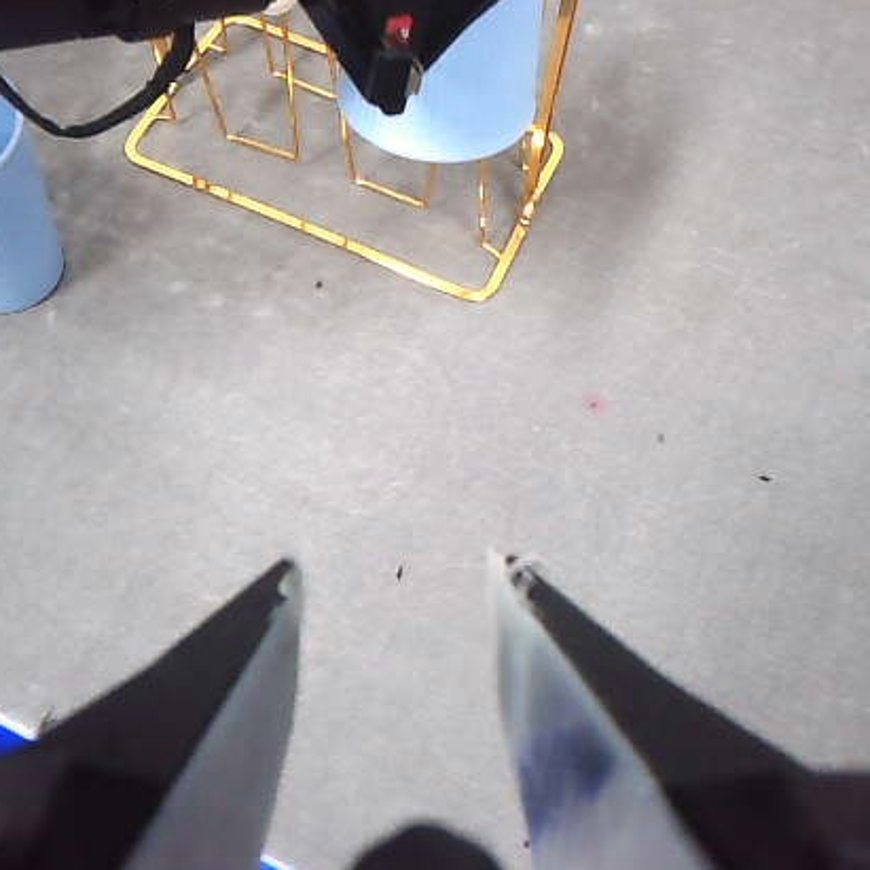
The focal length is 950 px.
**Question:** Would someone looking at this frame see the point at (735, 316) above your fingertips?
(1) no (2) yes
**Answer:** (2)

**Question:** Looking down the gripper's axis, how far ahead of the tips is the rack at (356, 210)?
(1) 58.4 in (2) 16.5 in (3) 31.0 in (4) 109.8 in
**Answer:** (2)

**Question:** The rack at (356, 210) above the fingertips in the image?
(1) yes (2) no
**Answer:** (1)

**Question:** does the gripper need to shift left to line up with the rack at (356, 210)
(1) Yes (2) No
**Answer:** (1)

